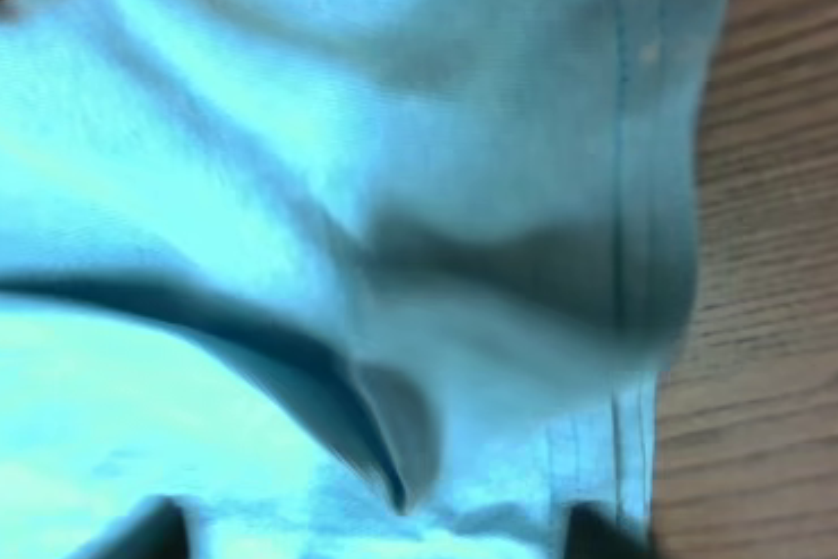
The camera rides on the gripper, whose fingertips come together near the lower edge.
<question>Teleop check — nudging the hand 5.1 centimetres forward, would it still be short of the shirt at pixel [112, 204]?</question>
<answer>Yes.</answer>
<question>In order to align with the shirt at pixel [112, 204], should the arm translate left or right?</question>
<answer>To center on the shirt at pixel [112, 204], the arm must translate left.</answer>
